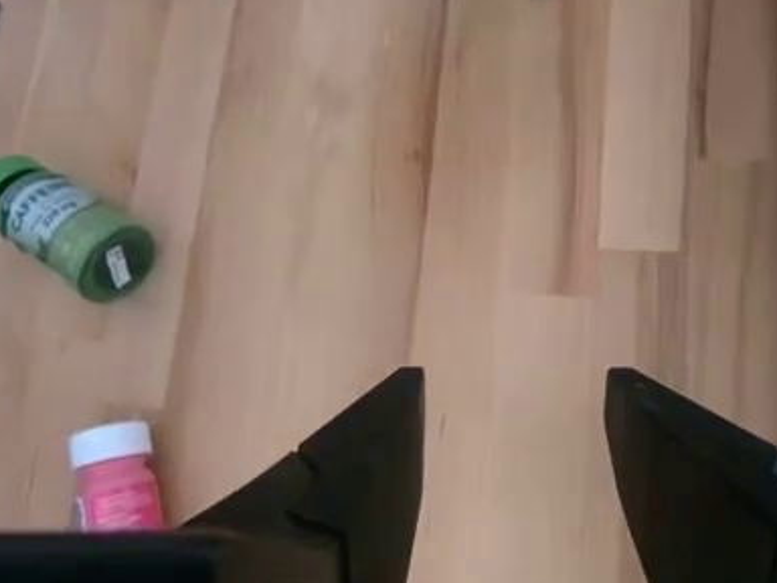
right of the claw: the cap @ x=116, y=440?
no
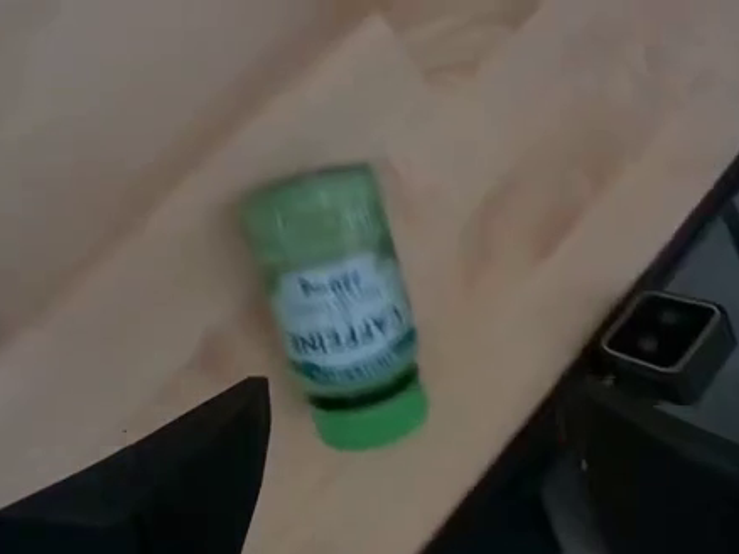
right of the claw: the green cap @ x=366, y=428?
no
